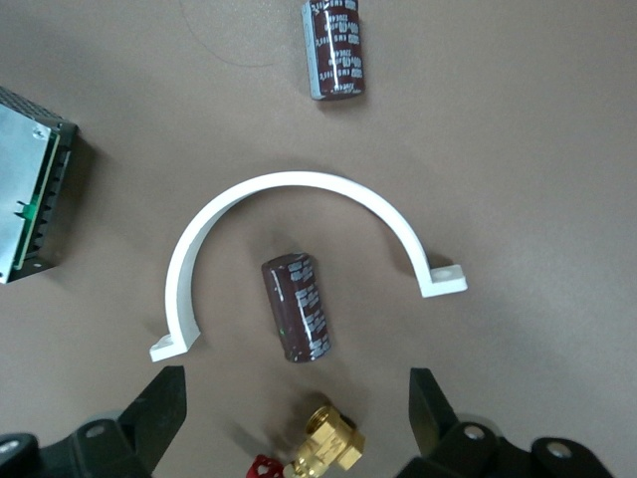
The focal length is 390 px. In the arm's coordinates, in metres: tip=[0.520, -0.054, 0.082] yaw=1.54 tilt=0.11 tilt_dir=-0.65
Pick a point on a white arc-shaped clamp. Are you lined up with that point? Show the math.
White arc-shaped clamp: at (299, 179)
Where the gripper would land: (311, 329)
Gap right in the image: about -0.005 m
Gap up in the image: about 0.087 m
Image right, in the arm's axes = (cos(yaw), sin(yaw)) = (cos(1.54), sin(1.54)) = (0.031, 1.000)
Image up, in the arm's axes = (-sin(yaw), cos(yaw)) = (-1.000, 0.031)
Move = gap right * image right + gap up * image up = -0.005 * (0.031, 1.000) + 0.087 * (-1.000, 0.031) = (-0.087, -0.002) m
Target = tip + move = (0.520, -0.054) + (-0.087, -0.002) = (0.433, -0.056) m
Distance to move = sqrt((-0.087)^2 + (-0.002)^2) = 0.087 m
Lined up (within 0.02 m)? 0.087 >= 0.02, so no
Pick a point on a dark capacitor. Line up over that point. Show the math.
Dark capacitor: at (297, 307)
Where the gripper would land: (311, 329)
Gap right in the image: about -0.007 m
Gap up in the image: about 0.014 m
Image right, in the arm's axes = (cos(yaw), sin(yaw)) = (cos(1.54), sin(1.54)) = (0.031, 1.000)
Image up, in the arm's axes = (-sin(yaw), cos(yaw)) = (-1.000, 0.031)
Move = gap right * image right + gap up * image up = -0.007 * (0.031, 1.000) + 0.014 * (-1.000, 0.031) = (-0.014, -0.007) m
Target = tip + move = (0.520, -0.054) + (-0.014, -0.007) = (0.506, -0.061) m
Distance to move = sqrt((-0.014)^2 + (-0.007)^2) = 0.016 m
Already lined up (within 0.02 m)? 0.016 < 0.02, so yes
